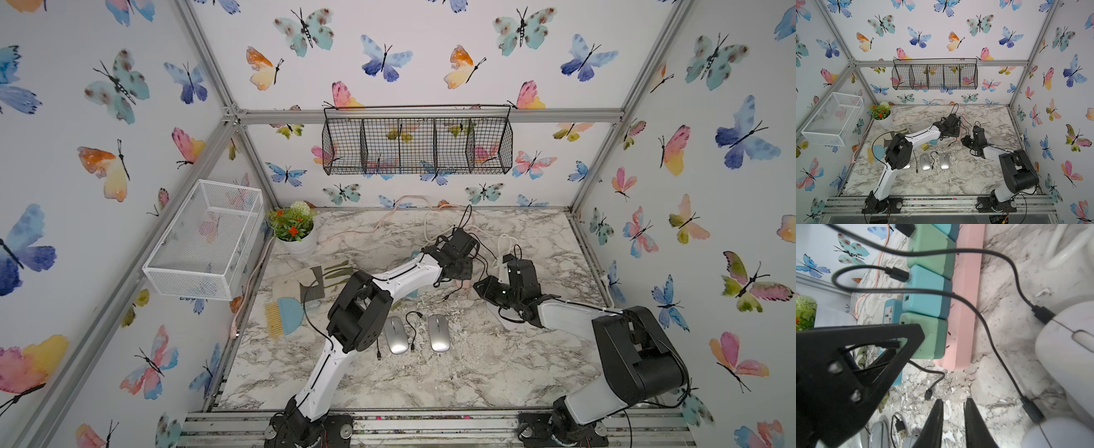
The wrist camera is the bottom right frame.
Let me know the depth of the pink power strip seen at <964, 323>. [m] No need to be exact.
Approximately 0.13m.
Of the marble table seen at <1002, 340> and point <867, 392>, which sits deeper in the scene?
The marble table seen at <1002, 340>.
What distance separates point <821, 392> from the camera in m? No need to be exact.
Approximately 0.07m.
